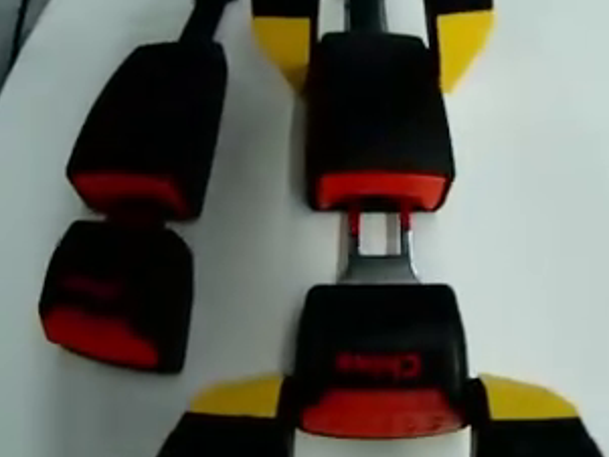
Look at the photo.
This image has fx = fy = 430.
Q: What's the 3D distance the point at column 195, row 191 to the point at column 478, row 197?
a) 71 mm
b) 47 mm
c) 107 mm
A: c) 107 mm
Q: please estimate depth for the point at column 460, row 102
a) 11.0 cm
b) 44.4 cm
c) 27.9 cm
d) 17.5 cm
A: d) 17.5 cm
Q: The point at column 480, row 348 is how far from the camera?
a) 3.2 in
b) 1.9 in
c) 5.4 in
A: c) 5.4 in
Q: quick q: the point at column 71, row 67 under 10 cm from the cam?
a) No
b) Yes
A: a) No
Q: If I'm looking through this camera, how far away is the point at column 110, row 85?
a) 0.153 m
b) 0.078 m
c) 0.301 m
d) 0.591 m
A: a) 0.153 m
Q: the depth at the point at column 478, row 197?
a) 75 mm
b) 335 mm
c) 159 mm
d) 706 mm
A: c) 159 mm
